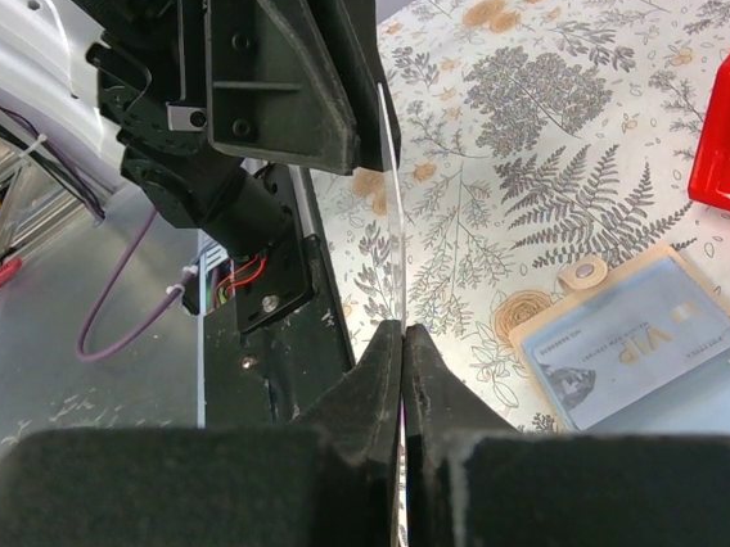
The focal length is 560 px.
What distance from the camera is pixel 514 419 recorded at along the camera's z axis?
0.298 metres

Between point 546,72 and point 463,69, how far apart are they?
0.297 ft

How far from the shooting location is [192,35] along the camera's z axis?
215 mm

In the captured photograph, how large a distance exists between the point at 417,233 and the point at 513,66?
0.597 feet

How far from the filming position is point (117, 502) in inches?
1.26

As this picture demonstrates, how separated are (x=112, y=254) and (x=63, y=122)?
0.307 metres

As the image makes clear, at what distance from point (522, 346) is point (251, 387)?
0.206 metres

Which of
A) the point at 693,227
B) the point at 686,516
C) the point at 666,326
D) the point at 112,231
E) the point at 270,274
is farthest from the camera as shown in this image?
the point at 112,231

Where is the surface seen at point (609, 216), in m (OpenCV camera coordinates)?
(0.153, -0.036, 0.336)

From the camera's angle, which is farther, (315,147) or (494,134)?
(494,134)

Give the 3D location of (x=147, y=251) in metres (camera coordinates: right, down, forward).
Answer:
(-0.241, -0.025, 0.639)

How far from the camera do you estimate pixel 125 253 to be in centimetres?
66.5

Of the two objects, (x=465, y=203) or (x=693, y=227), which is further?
(x=465, y=203)

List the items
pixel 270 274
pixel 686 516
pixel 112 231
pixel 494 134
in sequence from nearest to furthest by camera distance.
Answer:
pixel 686 516 → pixel 494 134 → pixel 270 274 → pixel 112 231

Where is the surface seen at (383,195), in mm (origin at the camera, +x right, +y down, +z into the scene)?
(17, -65, 467)

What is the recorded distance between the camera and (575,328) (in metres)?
0.301

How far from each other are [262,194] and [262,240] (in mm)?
40

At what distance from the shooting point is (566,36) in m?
0.456

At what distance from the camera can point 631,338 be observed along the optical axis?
0.914ft

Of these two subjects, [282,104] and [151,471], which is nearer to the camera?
[151,471]

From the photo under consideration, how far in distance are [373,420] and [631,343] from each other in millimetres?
239

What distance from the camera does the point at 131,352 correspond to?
0.536 meters

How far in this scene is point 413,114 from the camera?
0.512 m
